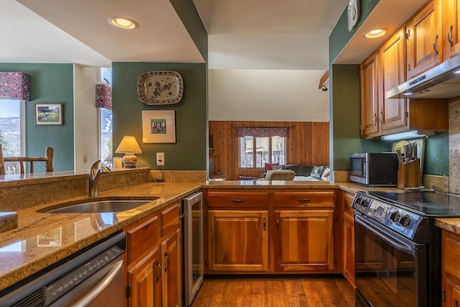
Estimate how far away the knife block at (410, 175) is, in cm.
225.4
